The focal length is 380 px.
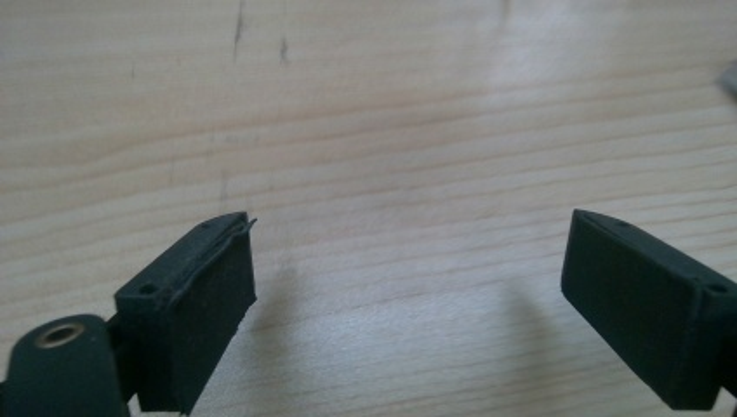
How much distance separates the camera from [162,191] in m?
0.13

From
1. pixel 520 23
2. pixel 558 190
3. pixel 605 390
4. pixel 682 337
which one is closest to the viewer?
pixel 682 337

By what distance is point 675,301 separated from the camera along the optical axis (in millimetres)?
64

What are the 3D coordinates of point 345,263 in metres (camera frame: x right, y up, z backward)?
(-0.007, -0.017, -0.119)

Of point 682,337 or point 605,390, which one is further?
point 605,390

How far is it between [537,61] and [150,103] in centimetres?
16.3

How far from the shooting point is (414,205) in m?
0.13

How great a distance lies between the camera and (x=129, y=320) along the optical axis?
59 millimetres

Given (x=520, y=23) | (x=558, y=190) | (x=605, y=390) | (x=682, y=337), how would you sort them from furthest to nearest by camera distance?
(x=520, y=23), (x=558, y=190), (x=605, y=390), (x=682, y=337)

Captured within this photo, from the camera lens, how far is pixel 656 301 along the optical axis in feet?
0.22

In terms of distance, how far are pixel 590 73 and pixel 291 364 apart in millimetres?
160

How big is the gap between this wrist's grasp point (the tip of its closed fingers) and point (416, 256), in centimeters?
1.1

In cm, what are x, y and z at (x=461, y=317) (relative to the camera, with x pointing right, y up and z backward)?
(2.7, -3.2, -11.1)

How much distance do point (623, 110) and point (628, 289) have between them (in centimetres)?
10.3

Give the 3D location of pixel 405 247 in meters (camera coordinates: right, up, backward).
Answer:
(0.012, -0.012, -0.121)

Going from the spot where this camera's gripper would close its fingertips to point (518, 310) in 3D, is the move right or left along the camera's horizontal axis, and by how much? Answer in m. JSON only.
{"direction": "right", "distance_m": 0.035}

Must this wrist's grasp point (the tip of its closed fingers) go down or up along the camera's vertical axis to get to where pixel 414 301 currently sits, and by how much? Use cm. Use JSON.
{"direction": "down", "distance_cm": 2.0}

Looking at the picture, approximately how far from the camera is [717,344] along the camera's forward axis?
0.06m

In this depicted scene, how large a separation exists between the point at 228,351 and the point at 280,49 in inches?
4.98

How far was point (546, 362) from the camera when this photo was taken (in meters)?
0.10

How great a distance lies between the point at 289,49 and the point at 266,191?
0.07 meters

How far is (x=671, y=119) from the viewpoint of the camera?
144mm

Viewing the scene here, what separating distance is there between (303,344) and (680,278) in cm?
8.8

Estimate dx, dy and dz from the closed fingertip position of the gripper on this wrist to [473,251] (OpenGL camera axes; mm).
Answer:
(24, -6, -7)

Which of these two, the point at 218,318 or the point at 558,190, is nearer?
the point at 218,318

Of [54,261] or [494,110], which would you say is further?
[494,110]

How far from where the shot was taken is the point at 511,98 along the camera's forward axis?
15.1 centimetres
